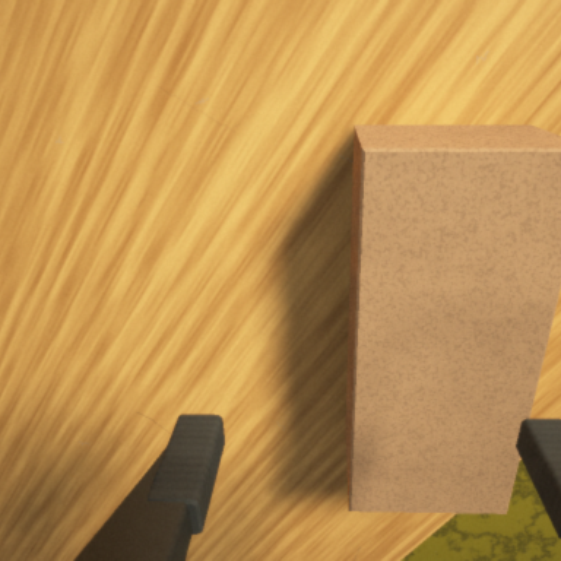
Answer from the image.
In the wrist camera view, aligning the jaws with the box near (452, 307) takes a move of 2.7 cm to the right and 0.3 cm up.
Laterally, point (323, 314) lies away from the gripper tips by 1.0 cm to the left.
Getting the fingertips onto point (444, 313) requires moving 2.5 cm to the right, 0.1 cm up and 4.6 cm forward.
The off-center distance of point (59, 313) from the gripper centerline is 11.5 cm to the left.
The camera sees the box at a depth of 13.9 cm.
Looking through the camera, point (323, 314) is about 19.0 cm away.
